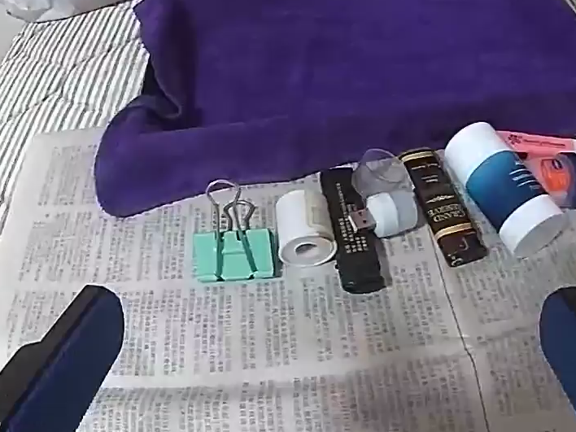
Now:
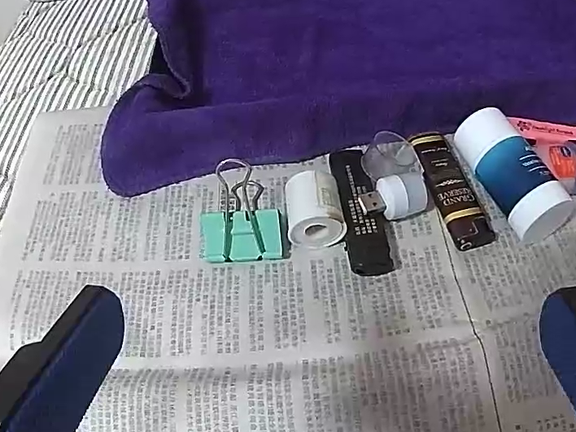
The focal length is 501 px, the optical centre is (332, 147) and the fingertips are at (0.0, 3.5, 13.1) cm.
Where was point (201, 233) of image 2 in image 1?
[193, 253]
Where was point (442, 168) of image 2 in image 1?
[433, 184]
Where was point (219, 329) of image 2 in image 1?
[211, 347]
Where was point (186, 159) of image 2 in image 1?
[178, 179]
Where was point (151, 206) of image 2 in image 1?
[145, 226]
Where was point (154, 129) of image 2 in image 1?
[147, 150]
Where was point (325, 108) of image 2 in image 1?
[315, 126]
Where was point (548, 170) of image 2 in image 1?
[539, 184]
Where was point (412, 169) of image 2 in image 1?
[401, 186]
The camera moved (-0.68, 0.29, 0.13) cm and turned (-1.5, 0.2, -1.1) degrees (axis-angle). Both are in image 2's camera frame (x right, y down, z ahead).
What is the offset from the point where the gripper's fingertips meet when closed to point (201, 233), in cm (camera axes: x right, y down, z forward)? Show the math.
In image 1: (193, 253)
Lens distortion: too large to triangulate
Depth ~ 26.9 cm
Right of the camera ~ -7.3 cm
Down from the camera ~ 4.8 cm
From the fingertips = (right, down, depth) - fingertips = (-7.3, 4.8, 26.9) - (0.0, 3.5, 13.1) = (-7.3, 1.3, 13.8) cm
Between the fingers? no
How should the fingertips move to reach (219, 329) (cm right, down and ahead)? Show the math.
In image 1: (211, 347)
Lens distortion: too large to triangulate
Depth ~ 22.6 cm
Right of the camera ~ -5.5 cm
Down from the camera ~ 8.8 cm
From the fingertips = (right, down, depth) - fingertips = (-5.5, 8.8, 22.6) - (0.0, 3.5, 13.1) = (-5.5, 5.3, 9.5) cm
Between the fingers? no
